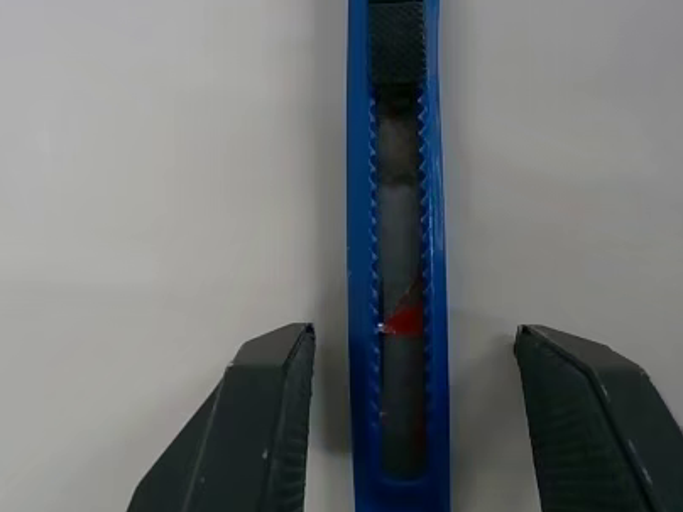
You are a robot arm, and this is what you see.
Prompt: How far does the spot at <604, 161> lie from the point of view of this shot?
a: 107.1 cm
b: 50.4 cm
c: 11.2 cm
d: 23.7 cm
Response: c

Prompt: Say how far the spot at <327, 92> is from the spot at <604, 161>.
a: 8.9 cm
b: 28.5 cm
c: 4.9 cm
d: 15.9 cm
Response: c

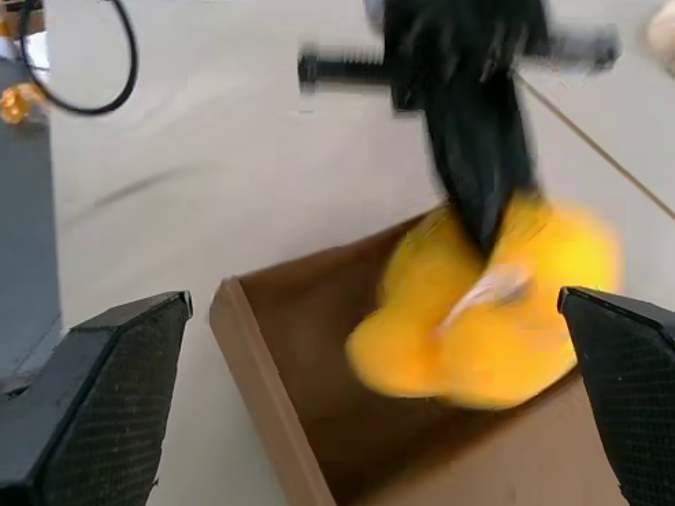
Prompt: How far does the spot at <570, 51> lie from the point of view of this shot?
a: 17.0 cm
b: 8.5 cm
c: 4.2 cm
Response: a

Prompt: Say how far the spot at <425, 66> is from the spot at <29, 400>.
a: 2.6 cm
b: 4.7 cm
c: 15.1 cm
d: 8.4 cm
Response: c

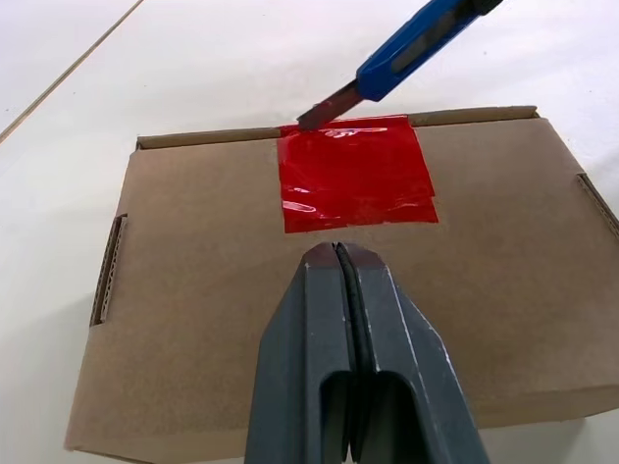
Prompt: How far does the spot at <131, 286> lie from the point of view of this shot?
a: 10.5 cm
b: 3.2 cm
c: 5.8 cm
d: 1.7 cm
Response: a

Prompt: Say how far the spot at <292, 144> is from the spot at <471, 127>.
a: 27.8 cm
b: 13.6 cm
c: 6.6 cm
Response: c

